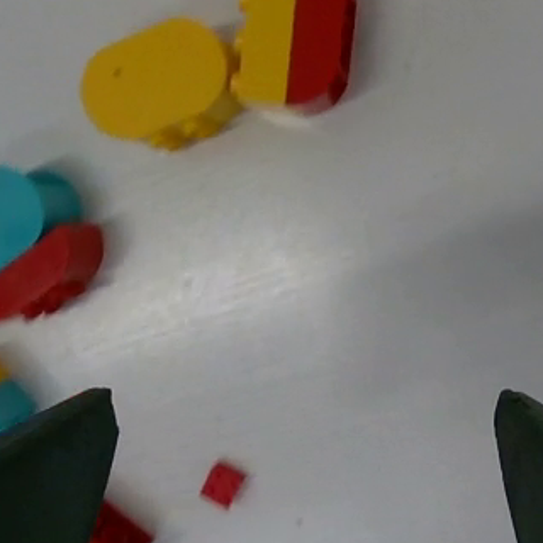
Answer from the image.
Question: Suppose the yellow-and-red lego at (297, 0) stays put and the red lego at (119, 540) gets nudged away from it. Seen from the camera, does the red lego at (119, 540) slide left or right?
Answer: left

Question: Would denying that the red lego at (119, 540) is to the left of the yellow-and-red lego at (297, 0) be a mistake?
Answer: yes

